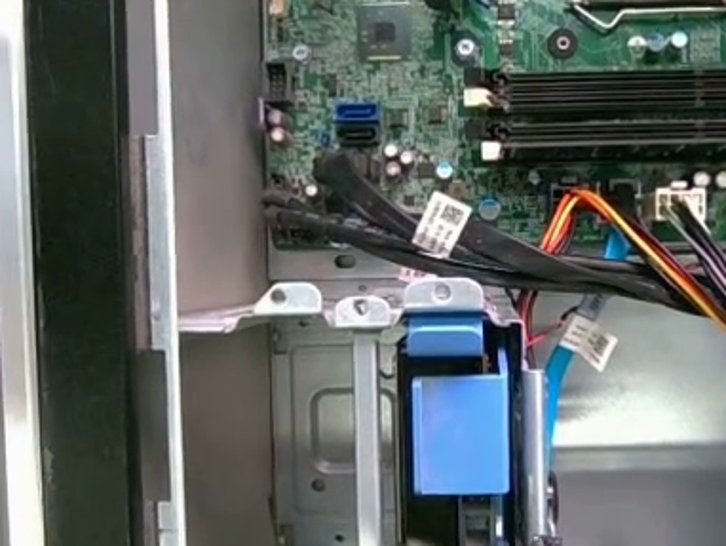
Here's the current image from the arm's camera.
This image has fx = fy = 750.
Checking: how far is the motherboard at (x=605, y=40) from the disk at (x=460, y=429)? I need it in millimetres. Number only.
197
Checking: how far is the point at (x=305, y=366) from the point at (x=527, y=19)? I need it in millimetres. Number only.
170
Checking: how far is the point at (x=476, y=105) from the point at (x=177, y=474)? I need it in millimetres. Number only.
182
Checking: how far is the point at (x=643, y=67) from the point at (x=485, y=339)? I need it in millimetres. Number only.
177
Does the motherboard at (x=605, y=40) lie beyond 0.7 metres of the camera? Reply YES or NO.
NO.
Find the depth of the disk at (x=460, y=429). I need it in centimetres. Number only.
16.3
